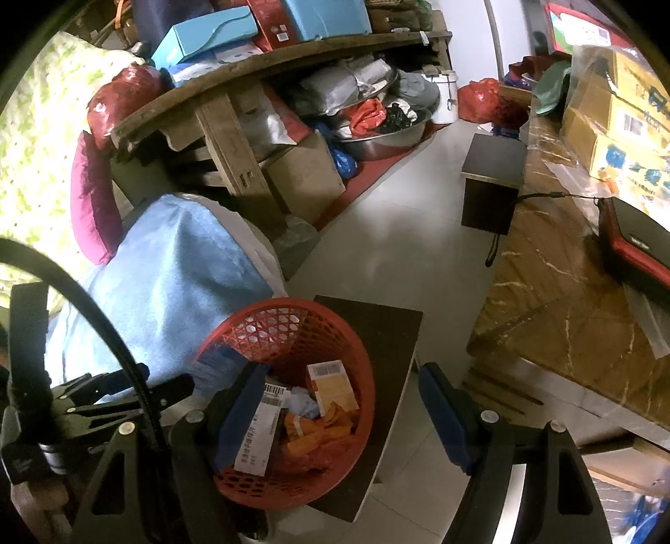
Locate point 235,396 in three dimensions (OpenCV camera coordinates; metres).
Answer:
(-0.038, 0.037, 0.084)

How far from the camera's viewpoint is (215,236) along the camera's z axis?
1.145 feet

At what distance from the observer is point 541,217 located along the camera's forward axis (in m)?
0.140

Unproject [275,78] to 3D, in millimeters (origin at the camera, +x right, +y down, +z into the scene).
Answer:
(-232, -789, 667)

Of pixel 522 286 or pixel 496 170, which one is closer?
pixel 522 286

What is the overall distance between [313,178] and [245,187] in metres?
0.316

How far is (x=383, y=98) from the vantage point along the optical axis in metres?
0.912

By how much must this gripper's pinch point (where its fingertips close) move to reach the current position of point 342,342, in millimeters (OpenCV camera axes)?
(2, 15, 149)

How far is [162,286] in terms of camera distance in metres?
0.295

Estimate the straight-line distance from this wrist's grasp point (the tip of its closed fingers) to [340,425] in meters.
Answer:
0.143

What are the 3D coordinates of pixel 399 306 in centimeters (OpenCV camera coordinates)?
(15.6, 3.0, 66.1)

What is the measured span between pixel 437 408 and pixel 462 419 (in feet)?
0.051

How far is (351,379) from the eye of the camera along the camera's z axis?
1.010 feet

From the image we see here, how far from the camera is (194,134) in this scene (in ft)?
1.488

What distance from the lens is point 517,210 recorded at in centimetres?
15.1

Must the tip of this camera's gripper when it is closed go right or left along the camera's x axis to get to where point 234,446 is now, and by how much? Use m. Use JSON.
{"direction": "left", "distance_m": 0.037}

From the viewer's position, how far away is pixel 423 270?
70.4 centimetres

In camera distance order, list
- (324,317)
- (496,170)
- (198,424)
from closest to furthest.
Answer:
(198,424) → (324,317) → (496,170)

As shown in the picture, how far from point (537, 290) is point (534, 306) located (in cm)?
1.1

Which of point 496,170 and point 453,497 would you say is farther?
point 496,170

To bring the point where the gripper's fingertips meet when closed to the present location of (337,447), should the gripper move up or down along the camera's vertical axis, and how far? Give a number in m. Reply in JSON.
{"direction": "down", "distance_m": 0.122}

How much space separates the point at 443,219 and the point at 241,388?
0.856 meters

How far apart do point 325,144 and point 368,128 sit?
237mm

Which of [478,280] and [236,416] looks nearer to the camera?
[236,416]

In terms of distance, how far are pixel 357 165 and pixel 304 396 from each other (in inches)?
40.82

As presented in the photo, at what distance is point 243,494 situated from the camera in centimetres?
18.3

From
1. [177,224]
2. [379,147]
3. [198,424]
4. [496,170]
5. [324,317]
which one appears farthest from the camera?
[379,147]
